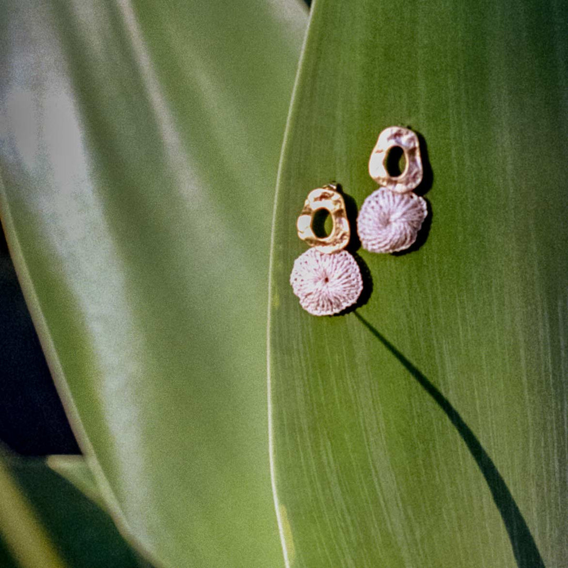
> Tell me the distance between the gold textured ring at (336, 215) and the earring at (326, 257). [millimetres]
16 millimetres
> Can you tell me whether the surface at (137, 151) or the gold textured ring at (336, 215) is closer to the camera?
The gold textured ring at (336, 215)
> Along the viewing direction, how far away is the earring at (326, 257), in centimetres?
31.5 centimetres
